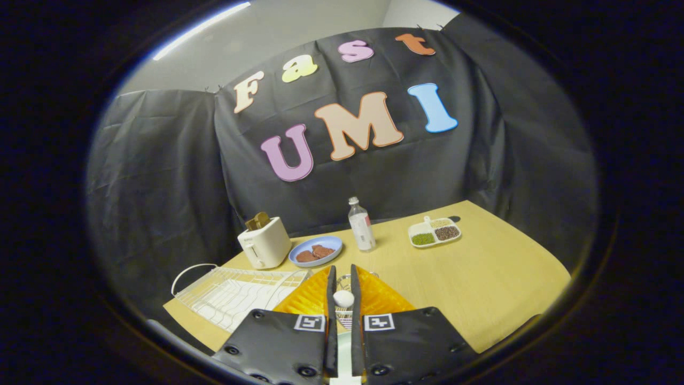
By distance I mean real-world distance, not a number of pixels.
- Euclidean distance point (304, 257) to point (279, 181): 23 inches
- Euclidean distance point (402, 108) to point (247, 185): 39 inches
- Euclidean distance point (337, 154) to point (445, 239): 25 inches
- more remote of point (247, 185) and point (445, 239): point (247, 185)
- measured depth of point (337, 154): 32 inches
- depth at point (402, 108): 27 inches
